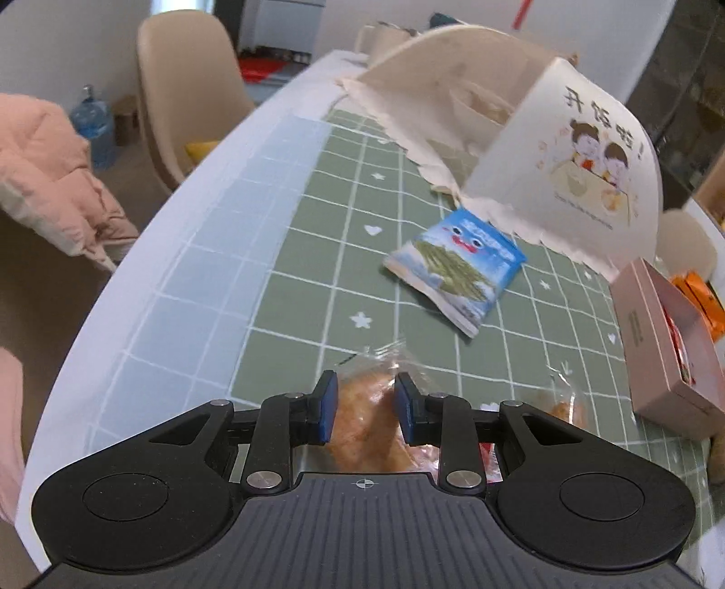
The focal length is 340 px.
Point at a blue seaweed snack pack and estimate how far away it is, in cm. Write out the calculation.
Location: (461, 263)
Edges: (423, 233), (498, 296)
Size in pixels = sqrt((498 - 423)^2 + (296 - 233)^2) = 98 px
Real size ≈ 8.2 cm
Distance = focal length * real size / size in pixels = 340 * 8.2 / 98 = 28.4 cm
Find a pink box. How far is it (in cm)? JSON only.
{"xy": [648, 338], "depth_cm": 26.8}
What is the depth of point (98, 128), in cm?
112.3
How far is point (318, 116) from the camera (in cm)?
42.7
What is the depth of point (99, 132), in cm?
113.9
